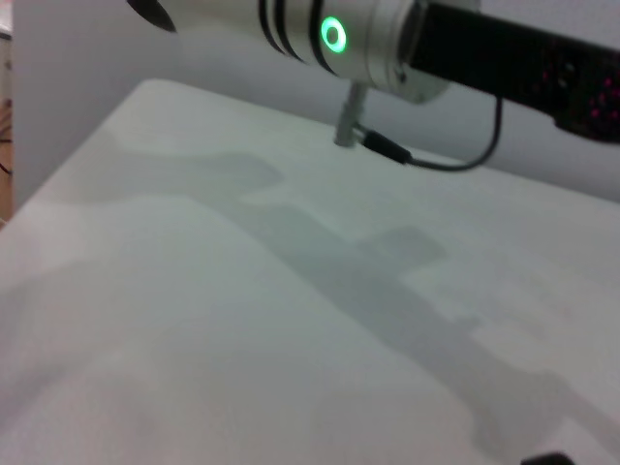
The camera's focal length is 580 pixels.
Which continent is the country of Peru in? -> Peru is in South America.
What depth does the camera see the green light seen at (334, 35) at? -> About 212 mm.
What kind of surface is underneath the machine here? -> It is a plain, smooth, whitish surface that looks like a tabletop, with shadows falling across it.
How far from the camera would you say the spot at (499, 360) is? -> About 358 mm.
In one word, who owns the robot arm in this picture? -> Unknown
How far away does the spot at (292, 169) sit from the point where this was shot? -> About 484 mm.
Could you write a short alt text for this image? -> A white robot arm with a glowing green ring reaches over a pale surface, casting a soft shadow.
